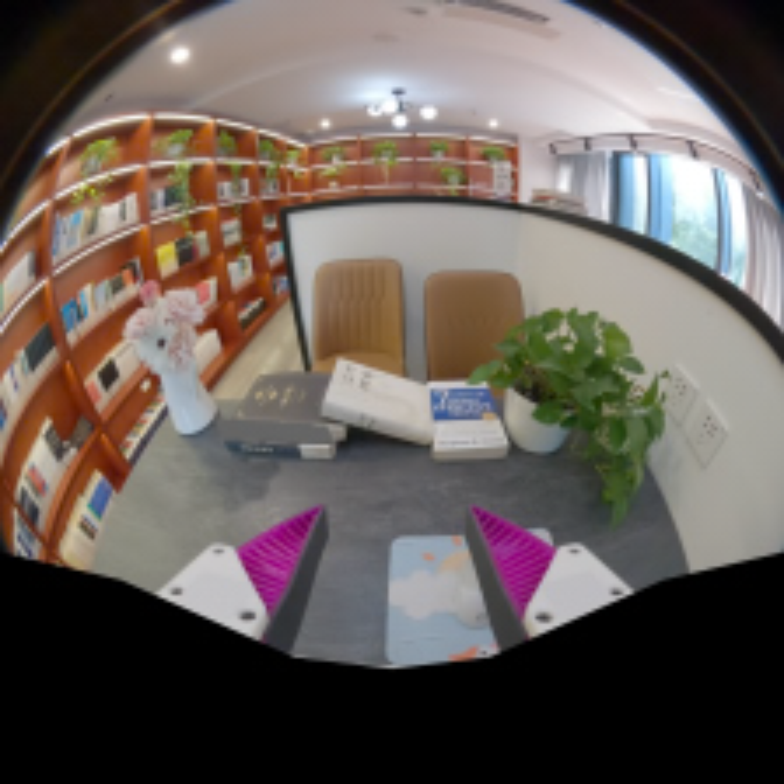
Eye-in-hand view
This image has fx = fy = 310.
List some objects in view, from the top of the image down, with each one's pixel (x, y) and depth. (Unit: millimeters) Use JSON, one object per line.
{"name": "green potted plant", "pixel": [386, 152], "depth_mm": 3396}
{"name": "green potted plant", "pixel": [334, 155], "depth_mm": 3450}
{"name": "green potted plant", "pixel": [453, 180], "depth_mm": 3598}
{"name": "brown leather chair", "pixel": [355, 306], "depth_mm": 1345}
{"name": "brown leather chair", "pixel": [467, 313], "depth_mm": 1078}
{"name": "green potted plant", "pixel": [561, 372], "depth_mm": 337}
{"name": "white book", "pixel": [358, 393], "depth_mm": 568}
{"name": "dark gray book", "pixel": [295, 397], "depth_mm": 606}
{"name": "white flower vase", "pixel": [190, 407], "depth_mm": 592}
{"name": "blue and white book", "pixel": [467, 425], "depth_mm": 576}
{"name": "white flower vase", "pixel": [526, 432], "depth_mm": 522}

